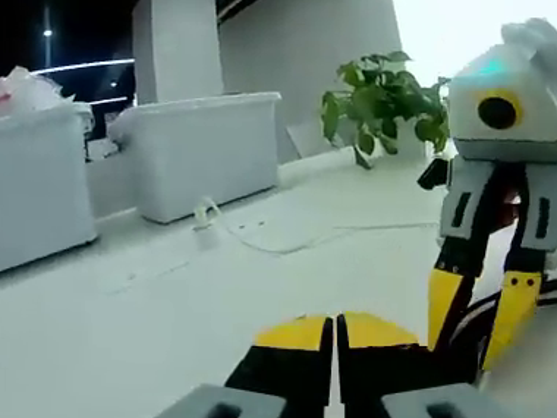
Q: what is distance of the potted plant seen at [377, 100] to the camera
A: Approx. 73.6 centimeters
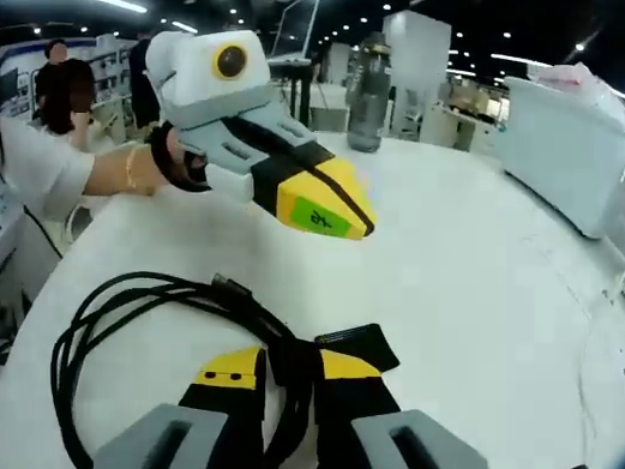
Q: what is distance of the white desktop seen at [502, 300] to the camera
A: Approx. 17.9 centimeters
